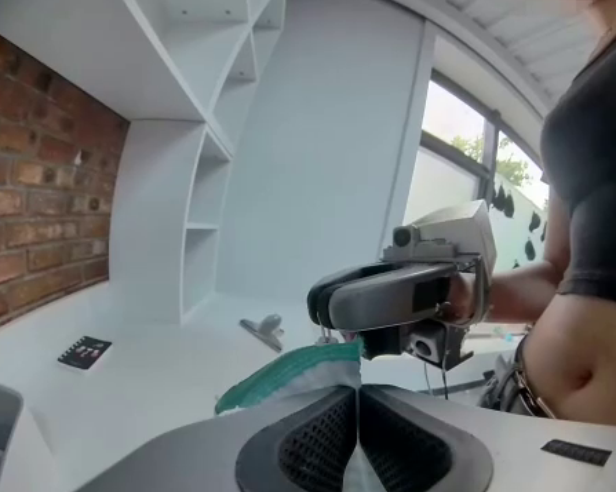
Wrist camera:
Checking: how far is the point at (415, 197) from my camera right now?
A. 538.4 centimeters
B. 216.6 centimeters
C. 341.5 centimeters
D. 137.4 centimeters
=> D.
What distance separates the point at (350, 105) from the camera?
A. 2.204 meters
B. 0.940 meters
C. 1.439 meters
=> B.
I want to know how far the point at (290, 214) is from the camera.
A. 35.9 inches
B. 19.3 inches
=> A.
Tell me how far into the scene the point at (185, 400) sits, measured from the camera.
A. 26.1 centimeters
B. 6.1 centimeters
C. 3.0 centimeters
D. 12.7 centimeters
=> A.
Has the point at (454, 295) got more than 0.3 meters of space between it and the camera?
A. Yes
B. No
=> B.
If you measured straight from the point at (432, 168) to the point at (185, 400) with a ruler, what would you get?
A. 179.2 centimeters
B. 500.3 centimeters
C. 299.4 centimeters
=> A.
